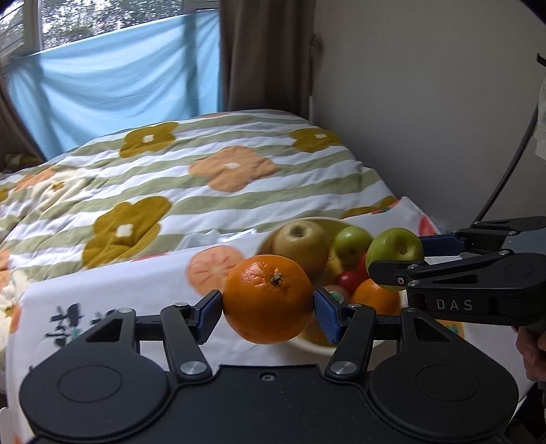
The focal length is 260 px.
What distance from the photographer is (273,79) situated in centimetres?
124.7

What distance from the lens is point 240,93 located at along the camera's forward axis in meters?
1.253

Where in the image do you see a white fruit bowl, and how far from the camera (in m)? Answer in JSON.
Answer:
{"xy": [309, 343], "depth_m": 0.242}

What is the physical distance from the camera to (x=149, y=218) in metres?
0.654

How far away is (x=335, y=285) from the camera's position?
11.66 inches

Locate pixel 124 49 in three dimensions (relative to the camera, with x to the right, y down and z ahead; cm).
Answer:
(-78.4, -102.0, 93.0)

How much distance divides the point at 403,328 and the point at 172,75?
5.131 feet

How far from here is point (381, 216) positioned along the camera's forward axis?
42.8 centimetres

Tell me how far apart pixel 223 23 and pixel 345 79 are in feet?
2.305

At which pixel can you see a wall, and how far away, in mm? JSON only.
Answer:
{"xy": [426, 119], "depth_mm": 708}

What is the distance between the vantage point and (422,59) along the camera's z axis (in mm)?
603

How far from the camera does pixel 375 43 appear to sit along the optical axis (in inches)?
29.57

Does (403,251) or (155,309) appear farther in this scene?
(155,309)

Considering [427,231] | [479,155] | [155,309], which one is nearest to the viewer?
[155,309]

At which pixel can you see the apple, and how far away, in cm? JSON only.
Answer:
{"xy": [394, 251], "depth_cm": 18.2}

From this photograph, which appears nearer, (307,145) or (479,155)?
(479,155)

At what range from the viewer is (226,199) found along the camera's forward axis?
71.8 centimetres

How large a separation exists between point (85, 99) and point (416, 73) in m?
1.626

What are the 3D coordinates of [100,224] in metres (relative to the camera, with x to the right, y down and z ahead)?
(-0.503, -0.038, 0.640)

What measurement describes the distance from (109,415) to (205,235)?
0.509 metres
